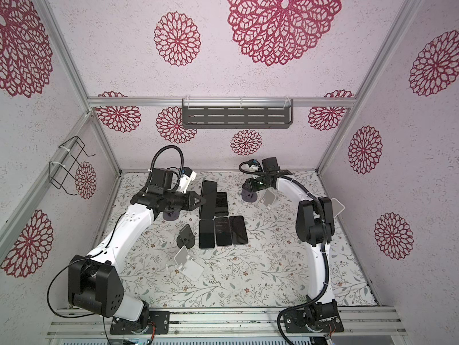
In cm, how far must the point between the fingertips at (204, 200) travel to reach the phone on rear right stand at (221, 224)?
25.5
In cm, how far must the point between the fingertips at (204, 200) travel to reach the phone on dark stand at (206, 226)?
23.6
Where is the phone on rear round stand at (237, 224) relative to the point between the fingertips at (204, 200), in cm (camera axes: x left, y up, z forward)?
-15.5, -12.3, 21.6
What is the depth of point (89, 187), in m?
1.003
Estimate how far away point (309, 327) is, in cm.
73.1
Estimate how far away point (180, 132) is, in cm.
109.6
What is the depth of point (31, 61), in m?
0.669
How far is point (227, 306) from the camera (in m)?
0.793
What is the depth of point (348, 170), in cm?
103.2
